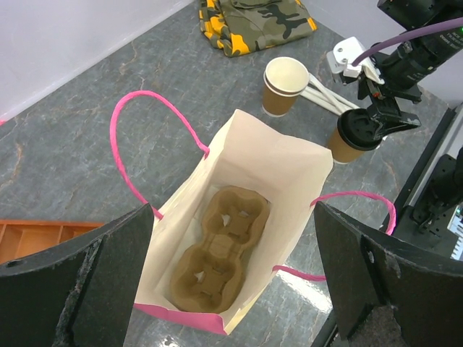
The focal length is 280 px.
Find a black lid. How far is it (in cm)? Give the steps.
Position in the image: (356, 126)
Edge pixels: (353, 109), (364, 150)
Span in pixels = √((364 − 353)² + (150 − 109)²) = 42 px
True span ≈ 8.1 cm
Depth = focal length × true span ÷ span in pixels = 280 × 8.1 ÷ 42 = 54.0 cm
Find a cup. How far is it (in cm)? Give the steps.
Position in the image: (285, 74)
Edge pixels: (262, 108), (297, 61)
Span in pixels = √((297 − 262)² + (108 − 61)²) = 59 px
True span ≈ 11.9 cm
Depth = focal length × true span ÷ span in pixels = 280 × 11.9 ÷ 59 = 56.5 cm
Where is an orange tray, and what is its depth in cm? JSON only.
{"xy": [23, 238], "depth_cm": 47.2}
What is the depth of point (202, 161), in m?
0.284
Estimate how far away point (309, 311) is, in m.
0.482
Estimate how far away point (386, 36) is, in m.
0.735
